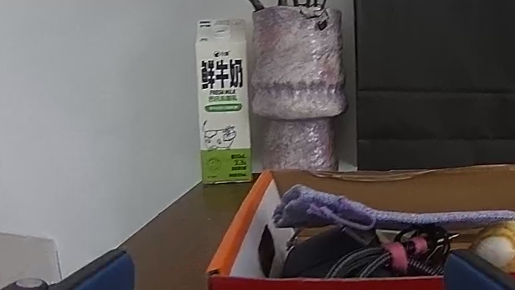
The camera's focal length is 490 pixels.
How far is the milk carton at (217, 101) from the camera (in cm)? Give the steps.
True size ~ 6.9 cm
Endpoints: (198, 102), (248, 100)
Size in the image = sqrt((248 - 198)**2 + (102 - 100)**2) = 50 px
Distance from the camera = focal length * true size / size in the image = 490 * 6.9 / 50 = 67.6 cm
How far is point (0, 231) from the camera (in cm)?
87.5
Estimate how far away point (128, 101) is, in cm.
79.2
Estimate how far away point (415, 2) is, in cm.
61.3
